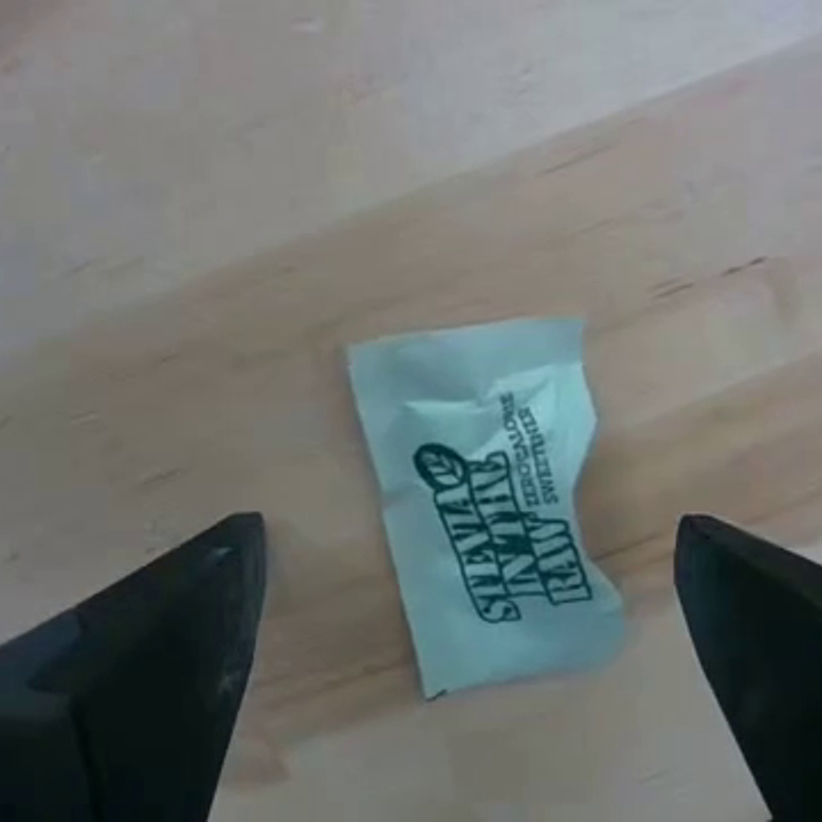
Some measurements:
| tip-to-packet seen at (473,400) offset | left by 0.1 cm, up by 2.2 cm, forward by 0.3 cm |
